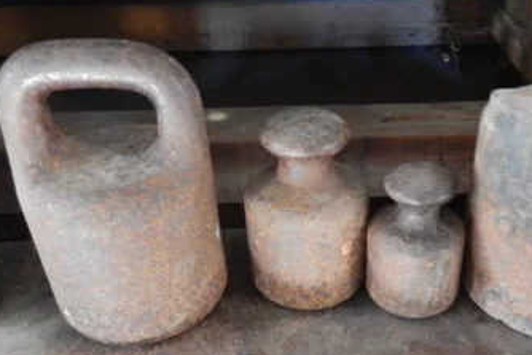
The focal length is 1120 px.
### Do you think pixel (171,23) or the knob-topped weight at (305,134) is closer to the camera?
the knob-topped weight at (305,134)

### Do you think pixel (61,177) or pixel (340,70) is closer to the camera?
pixel (61,177)

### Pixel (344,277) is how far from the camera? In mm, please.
692 millimeters

